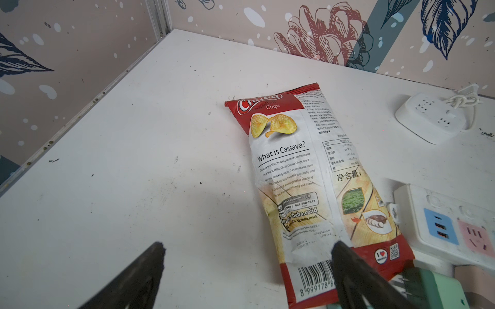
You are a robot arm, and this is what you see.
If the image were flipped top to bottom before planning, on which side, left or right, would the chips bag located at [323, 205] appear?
Right.
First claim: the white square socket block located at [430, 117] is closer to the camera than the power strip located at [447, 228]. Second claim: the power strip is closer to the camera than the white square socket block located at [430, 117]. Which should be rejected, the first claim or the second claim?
The first claim.
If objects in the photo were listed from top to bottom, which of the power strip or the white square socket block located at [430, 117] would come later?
The power strip.
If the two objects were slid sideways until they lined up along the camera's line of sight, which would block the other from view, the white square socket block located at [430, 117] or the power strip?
The power strip.
